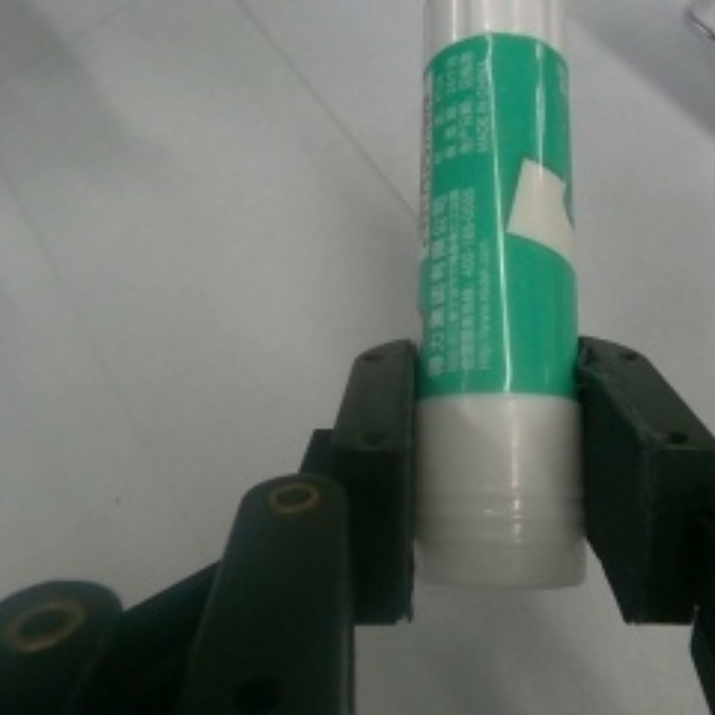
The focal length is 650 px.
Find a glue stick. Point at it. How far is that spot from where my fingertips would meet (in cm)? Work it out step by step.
Where the fingertips would meet: pixel (488, 394), depth ~ 11.2 cm
Glue stick: pixel (496, 409), depth ~ 7.6 cm
Ahead = object depth - fingertip depth = 7.6 - 11.2 = -3.6 cm
Right of the fingertips ~ -0.2 cm
Down from the fingertips ~ 0.0 cm
Distance = sqrt(ahead**2 + right**2 + down**2) = sqrt((-3.6)**2 + (-0.2)**2 + 0.0**2) = 3.6 cm
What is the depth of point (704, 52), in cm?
18.9
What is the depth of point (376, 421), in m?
0.072
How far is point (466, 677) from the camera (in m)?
0.139
